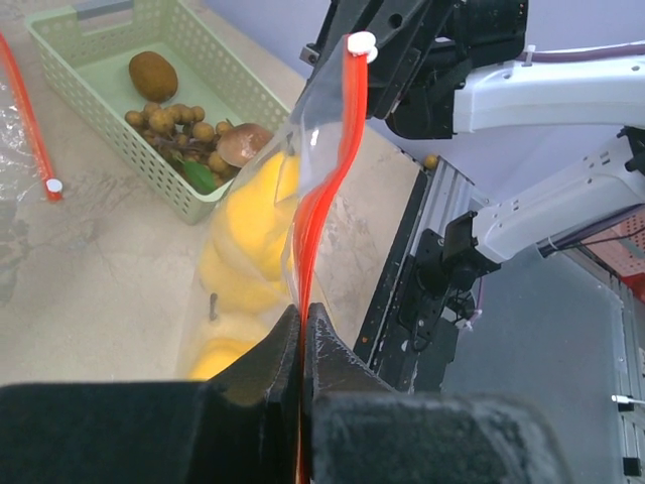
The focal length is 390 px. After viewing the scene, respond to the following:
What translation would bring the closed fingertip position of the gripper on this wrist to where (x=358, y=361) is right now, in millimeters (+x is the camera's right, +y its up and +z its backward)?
(15, -2, 58)

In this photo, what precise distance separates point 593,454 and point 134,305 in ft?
2.500

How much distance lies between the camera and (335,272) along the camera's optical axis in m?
0.583

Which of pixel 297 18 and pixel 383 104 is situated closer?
pixel 383 104

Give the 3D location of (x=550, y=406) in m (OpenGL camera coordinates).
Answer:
(0.380, -0.274, -0.659)

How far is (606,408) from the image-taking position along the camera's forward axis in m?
0.725

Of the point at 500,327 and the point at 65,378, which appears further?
the point at 500,327

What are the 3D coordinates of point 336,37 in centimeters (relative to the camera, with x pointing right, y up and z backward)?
(0.5, 12.1, -22.6)

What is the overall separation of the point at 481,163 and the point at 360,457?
84.2cm

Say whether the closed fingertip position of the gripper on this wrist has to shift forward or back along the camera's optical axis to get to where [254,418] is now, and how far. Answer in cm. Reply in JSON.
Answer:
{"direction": "back", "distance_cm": 9.9}

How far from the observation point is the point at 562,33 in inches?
22.58

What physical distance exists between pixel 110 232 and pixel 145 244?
41 millimetres

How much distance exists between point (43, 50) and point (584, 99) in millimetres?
560

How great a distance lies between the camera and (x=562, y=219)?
43.7 centimetres

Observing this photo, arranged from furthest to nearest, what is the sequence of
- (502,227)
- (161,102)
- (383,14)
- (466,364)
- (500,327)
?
(500,327), (466,364), (161,102), (502,227), (383,14)

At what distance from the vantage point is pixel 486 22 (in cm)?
29.8

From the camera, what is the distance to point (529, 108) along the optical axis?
34.6cm

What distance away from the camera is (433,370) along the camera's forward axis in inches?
22.73

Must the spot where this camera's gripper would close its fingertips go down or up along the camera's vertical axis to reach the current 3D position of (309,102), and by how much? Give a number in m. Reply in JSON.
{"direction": "up", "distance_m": 0.102}

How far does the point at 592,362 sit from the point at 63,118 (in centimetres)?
97.8

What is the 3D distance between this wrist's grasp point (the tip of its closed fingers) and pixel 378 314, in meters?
0.452

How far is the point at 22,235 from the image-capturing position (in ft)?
1.360

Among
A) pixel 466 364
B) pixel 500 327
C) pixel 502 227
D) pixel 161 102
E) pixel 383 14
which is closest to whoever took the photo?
pixel 383 14

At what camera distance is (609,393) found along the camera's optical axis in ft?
2.454

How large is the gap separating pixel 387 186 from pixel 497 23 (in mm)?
428

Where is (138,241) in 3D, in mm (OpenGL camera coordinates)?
(-228, 5, -469)

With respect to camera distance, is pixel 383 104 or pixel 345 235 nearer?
pixel 383 104
